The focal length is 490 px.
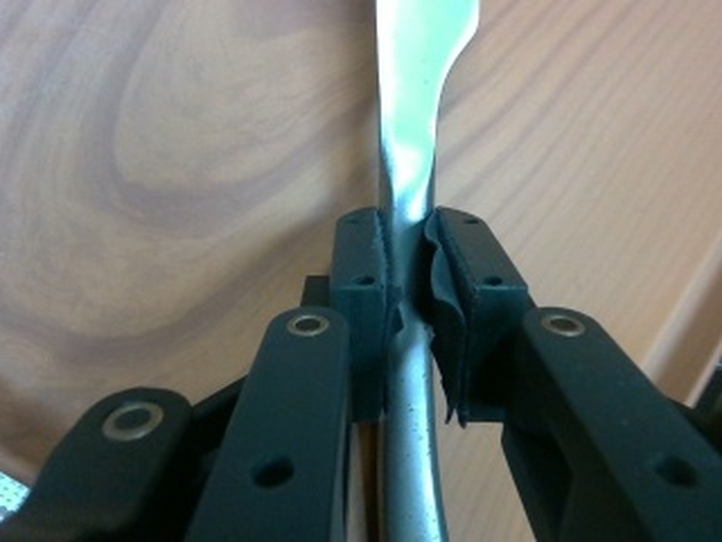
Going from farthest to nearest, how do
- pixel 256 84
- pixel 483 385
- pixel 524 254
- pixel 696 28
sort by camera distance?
pixel 696 28
pixel 524 254
pixel 256 84
pixel 483 385

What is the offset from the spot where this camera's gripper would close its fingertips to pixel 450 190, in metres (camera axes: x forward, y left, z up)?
(0.006, -0.009, 0.026)

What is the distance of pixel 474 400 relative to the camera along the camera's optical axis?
80 mm

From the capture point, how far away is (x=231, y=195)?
0.101m

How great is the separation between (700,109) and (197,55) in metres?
0.148

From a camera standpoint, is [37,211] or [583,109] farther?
[583,109]

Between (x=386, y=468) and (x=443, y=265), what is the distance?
4.2 centimetres

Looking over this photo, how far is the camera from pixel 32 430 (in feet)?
0.292

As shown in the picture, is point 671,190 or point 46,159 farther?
point 671,190

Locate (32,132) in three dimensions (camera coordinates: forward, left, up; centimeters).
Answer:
(8.9, 5.9, 2.5)

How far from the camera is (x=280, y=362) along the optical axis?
0.214 ft

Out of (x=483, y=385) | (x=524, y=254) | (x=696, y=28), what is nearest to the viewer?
(x=483, y=385)

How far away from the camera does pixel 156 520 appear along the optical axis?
51mm

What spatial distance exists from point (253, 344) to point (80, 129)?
53mm

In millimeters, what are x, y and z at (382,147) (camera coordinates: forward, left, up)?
(104, -5, 26)

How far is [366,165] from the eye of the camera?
10.6 centimetres

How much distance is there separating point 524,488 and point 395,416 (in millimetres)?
29

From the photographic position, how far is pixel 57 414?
0.296 ft

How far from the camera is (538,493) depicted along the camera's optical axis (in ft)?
0.227

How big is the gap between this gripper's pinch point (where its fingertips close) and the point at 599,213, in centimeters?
6.3

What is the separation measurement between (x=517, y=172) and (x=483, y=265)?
0.182 feet

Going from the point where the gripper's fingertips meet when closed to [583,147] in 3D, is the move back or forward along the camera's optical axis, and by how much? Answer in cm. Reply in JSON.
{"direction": "forward", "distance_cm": 2.1}

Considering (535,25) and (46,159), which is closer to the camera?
(46,159)

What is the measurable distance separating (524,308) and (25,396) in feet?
0.291

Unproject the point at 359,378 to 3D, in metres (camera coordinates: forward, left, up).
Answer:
(0.080, 0.000, -0.017)

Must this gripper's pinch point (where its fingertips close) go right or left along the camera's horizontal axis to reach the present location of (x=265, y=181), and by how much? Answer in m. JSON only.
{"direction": "left", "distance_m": 0.033}

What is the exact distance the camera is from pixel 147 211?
0.313 feet
